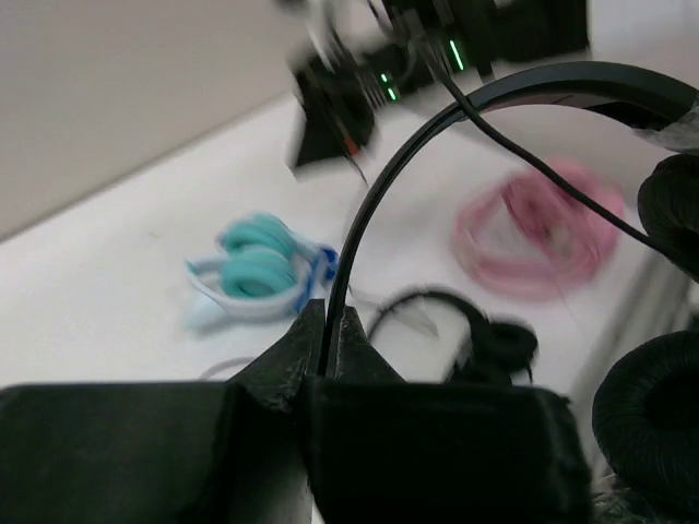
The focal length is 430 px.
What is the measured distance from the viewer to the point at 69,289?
0.544 meters

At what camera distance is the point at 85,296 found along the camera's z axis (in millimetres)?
538

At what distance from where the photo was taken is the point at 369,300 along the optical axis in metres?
0.540

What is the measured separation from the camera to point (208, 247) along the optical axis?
1.955 ft

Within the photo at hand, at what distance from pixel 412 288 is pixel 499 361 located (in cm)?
15.2

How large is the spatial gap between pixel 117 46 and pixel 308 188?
32.4 centimetres

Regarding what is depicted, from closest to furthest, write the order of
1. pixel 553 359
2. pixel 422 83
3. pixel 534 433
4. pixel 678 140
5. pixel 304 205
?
pixel 534 433, pixel 678 140, pixel 422 83, pixel 553 359, pixel 304 205

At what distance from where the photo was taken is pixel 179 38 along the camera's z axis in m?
0.638

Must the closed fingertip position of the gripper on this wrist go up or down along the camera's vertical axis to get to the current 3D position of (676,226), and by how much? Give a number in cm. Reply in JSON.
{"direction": "up", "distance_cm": 3.0}

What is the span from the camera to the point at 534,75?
0.122 m

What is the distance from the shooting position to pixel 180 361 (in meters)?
0.481

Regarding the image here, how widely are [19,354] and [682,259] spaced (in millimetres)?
606

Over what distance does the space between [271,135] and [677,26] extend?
2.003ft

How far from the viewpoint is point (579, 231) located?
0.522 m

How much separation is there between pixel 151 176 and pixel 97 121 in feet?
0.364

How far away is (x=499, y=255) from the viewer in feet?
1.935

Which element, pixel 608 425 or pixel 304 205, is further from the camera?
pixel 304 205

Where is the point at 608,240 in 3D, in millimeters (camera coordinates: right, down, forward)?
(318, -31, 522)

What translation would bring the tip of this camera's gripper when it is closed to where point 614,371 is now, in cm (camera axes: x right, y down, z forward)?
(11.2, 2.6, 2.0)

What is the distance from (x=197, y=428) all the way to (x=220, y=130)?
828 millimetres

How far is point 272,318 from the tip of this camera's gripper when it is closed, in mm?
384

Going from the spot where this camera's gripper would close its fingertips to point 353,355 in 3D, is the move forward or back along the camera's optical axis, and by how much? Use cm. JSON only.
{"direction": "back", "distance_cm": 5.4}

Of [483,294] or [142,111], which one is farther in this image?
[142,111]

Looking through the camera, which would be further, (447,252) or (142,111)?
(142,111)

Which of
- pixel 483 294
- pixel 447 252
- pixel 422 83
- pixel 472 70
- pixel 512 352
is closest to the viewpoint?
pixel 472 70

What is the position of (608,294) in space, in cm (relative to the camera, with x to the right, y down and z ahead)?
(33.5, 3.7, 55.0)

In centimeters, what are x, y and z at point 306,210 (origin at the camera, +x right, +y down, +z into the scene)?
(-6.5, -8.4, 64.9)
